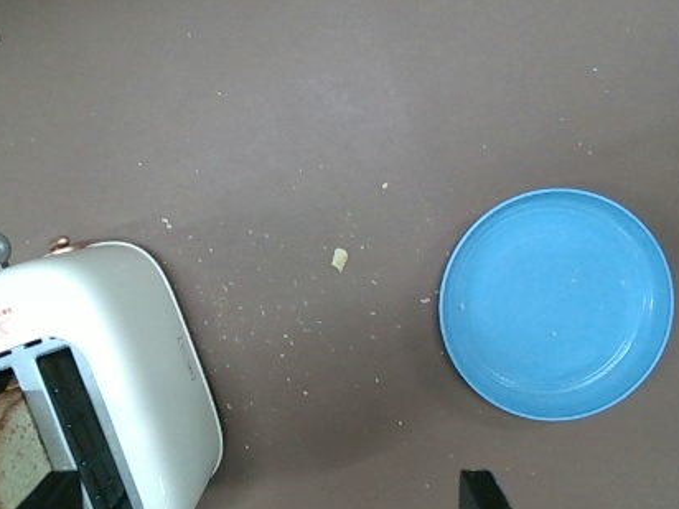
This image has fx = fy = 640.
At what distance from the camera does the toaster appear?

around 41.0 centimetres

If I'm looking through this camera, how far away is the blue plate?

around 55.4 centimetres

Does the blue plate have a width larger than 40 centimetres? True or false?

false

